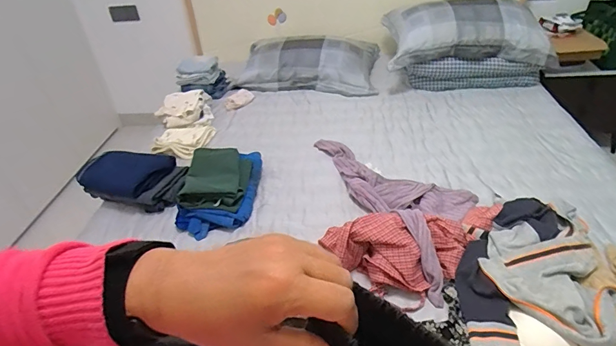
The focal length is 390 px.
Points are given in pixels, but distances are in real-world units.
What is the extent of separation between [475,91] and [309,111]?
30.88 inches

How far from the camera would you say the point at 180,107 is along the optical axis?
174.6cm

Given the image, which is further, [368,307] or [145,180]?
[145,180]

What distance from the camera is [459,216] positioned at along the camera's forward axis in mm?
1156

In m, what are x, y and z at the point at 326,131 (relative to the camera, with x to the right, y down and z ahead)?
(0.074, -0.173, 1.613)

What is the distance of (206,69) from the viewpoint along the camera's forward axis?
6.578 feet

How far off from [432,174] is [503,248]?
418mm

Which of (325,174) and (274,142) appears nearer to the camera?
(325,174)

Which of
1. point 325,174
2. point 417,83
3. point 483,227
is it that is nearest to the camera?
point 483,227

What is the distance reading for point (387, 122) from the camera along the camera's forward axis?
165.6cm

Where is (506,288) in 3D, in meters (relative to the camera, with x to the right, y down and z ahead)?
(0.451, 0.263, 0.892)

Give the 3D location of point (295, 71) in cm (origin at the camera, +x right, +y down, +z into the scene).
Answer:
(-6.4, -49.8, 192.6)

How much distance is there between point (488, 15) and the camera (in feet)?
5.657

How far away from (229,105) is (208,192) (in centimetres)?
73.1

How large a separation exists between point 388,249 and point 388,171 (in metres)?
0.476

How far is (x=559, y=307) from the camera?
2.671ft

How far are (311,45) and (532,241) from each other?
1362 mm

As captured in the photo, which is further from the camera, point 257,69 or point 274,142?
point 257,69

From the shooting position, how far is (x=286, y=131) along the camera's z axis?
5.554 ft

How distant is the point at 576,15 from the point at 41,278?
260.4 cm

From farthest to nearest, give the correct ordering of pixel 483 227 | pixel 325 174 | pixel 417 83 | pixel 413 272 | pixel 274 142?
pixel 417 83 → pixel 274 142 → pixel 325 174 → pixel 483 227 → pixel 413 272

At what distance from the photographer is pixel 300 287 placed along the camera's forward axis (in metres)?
0.222

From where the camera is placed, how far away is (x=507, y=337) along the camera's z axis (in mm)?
820
